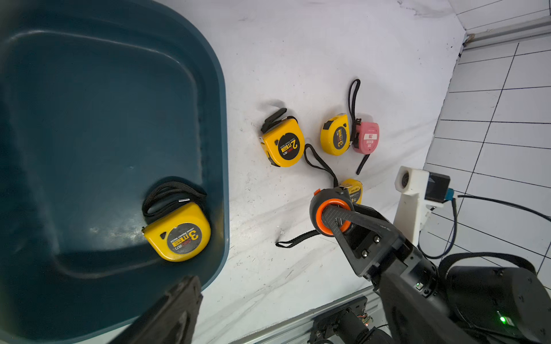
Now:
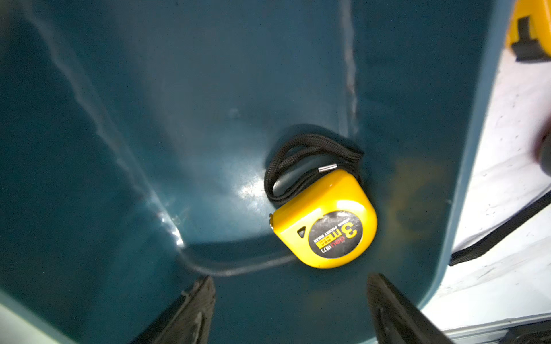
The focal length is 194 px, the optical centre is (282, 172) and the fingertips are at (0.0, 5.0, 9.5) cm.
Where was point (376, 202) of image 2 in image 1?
[211, 220]
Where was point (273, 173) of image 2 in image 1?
[149, 201]
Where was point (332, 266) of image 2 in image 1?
[181, 260]
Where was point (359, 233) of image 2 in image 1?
[199, 237]
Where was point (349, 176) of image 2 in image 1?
[195, 205]
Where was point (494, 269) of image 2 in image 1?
[293, 271]
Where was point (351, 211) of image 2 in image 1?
[195, 224]
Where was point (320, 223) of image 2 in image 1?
[175, 230]
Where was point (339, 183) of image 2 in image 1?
[189, 208]
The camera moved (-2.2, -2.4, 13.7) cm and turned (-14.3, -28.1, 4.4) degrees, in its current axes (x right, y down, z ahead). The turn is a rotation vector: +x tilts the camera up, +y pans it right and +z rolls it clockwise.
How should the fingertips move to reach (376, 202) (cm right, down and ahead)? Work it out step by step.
Match in image 1: (211, 220)
Lens distortion: small
Without the rotation = (211, 220) rotated by (14.3, 28.1, -4.4) degrees = (312, 170)
Parallax in x = 312 − 376 = -64 px
Pixels from centre = 312 − 282 = 30 px
Depth = (focal length × move right − pixels from centre × move ahead) ÷ parallax = (194 × (-2.2) − 30 × 13.7) ÷ (-64) = (-426.8 − 411) ÷ (-64) = -837.8 ÷ (-64) = 13.1 cm
Right of the camera = (x − centre x) × depth ÷ focal length = (376 − 282) × 13.1 ÷ 194 = 6.3 cm
Down from the camera = (y − centre y) × depth ÷ focal length = (202 − 172) × 13.1 ÷ 194 = 2.0 cm
Offset = (right, down, depth) − fingertips = (6.3, 2.0, 13.1) − (0.0, 5.0, 9.5) = (6.3, -3.0, 3.6) cm
If I closed now, would that point be between the fingertips? no
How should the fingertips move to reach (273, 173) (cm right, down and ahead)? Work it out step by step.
Match in image 1: (149, 201)
Lens distortion: small, but non-square pixels can throw off triangulation
Estimated depth ≈ 12.4 cm
Right of the camera = (x − centre x) × depth ÷ focal length = (273 − 282) × 12.4 ÷ 194 = -0.6 cm
Down from the camera = (y − centre y) × depth ÷ focal length = (173 − 172) × 12.4 ÷ 194 = 0.1 cm
Offset = (right, down, depth) − fingertips = (-0.6, 0.1, 12.4) − (0.0, 5.0, 9.5) = (-0.6, -4.9, 2.9) cm
If I closed now, would that point be between the fingertips? no
